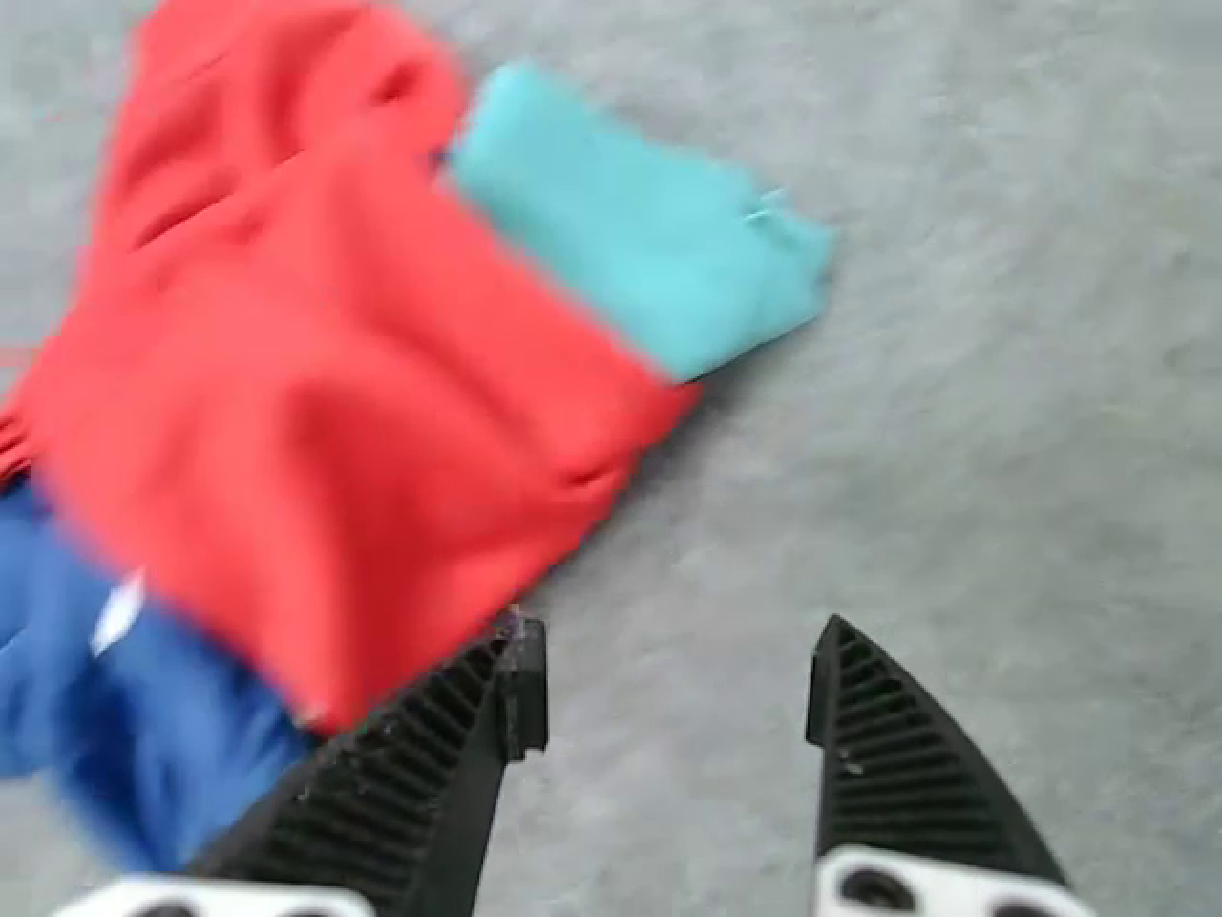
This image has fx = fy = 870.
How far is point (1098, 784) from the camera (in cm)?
26.5
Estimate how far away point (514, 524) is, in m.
0.23
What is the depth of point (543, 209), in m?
0.23
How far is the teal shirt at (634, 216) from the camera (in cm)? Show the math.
Actual size ~ 5.3 cm
Endpoints: (569, 296), (688, 151)
Size in the image = sqrt((688 - 569)**2 + (296 - 151)**2) = 188 px
Distance from the camera = focal length * actual size / size in the image = 870 * 5.3 / 188 = 24.5 cm
